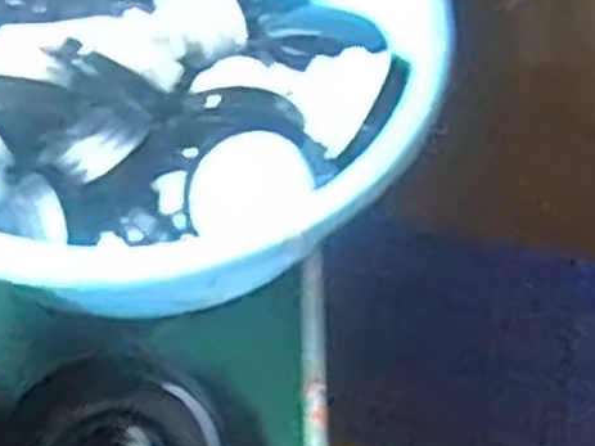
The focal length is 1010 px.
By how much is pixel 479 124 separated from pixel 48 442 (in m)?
1.15

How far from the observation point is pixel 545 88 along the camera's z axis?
1.73m

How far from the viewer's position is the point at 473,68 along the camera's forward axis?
1634mm

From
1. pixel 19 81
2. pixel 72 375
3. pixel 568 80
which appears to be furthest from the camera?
pixel 568 80

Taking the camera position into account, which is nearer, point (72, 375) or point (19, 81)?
point (19, 81)

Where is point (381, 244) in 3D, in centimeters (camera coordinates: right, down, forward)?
(9.0, 2.3, 108.5)

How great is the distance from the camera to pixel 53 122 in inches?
22.76

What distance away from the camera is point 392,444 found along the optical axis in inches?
38.40

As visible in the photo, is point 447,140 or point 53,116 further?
point 447,140

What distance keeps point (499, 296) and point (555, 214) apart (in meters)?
0.56

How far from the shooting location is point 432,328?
1047 millimetres

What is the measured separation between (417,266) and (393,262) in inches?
1.07

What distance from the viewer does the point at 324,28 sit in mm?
669

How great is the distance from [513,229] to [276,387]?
41.96 inches

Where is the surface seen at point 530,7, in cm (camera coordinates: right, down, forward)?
(42.8, -39.6, 181.9)

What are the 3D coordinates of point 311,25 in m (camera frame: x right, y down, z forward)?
(0.010, -0.133, 0.673)

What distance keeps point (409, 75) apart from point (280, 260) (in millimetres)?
152

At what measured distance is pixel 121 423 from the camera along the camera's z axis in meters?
0.59

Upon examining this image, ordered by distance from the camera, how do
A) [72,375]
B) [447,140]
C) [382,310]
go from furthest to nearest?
[447,140], [382,310], [72,375]

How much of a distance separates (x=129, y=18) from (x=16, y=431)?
24.3 centimetres

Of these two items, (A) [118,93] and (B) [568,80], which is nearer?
(A) [118,93]

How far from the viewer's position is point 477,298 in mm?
1085

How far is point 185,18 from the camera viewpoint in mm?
641
